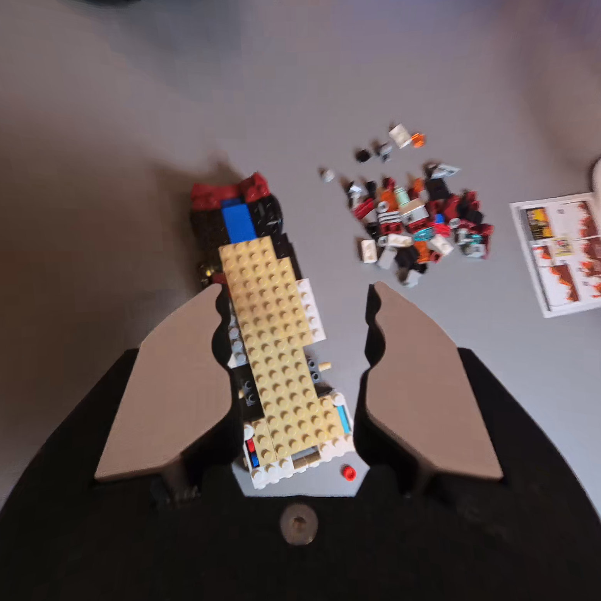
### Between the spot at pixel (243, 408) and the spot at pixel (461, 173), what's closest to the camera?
I'd say the spot at pixel (243, 408).

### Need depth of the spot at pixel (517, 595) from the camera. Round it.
I'd say 4 cm.

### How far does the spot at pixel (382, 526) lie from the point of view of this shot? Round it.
Roughly 5 cm.

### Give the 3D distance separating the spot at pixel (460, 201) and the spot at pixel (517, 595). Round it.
Roughly 26 cm in a straight line.

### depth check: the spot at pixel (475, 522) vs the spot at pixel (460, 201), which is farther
The spot at pixel (460, 201), by depth.

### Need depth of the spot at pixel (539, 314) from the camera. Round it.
The depth is 25 cm.

